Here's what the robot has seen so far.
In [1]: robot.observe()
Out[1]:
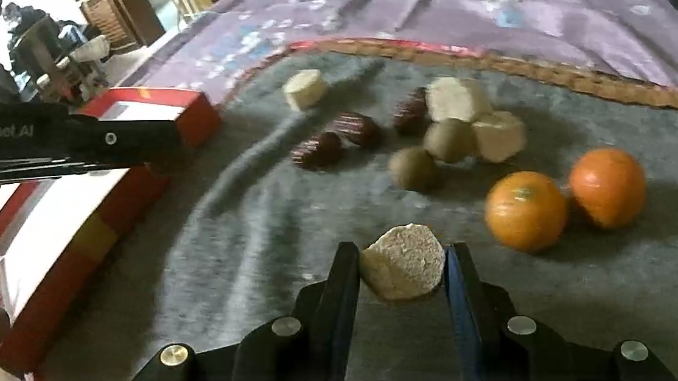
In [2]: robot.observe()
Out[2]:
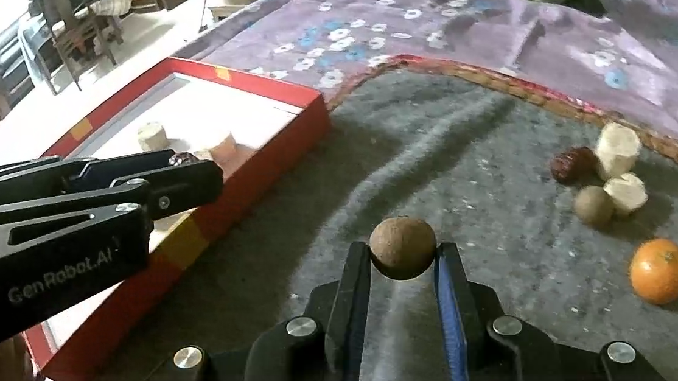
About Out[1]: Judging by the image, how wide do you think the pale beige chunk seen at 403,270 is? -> I'd put it at 27 mm.
